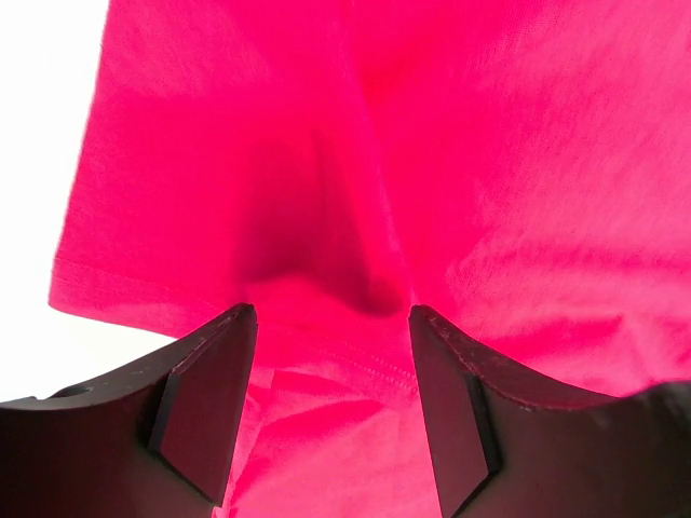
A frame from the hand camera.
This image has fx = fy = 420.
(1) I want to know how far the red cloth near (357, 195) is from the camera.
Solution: ~144 mm
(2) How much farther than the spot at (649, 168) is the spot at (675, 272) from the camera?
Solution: ~31 mm
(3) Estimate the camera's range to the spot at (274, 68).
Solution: ~119 mm
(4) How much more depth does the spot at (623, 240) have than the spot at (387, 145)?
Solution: ~41 mm
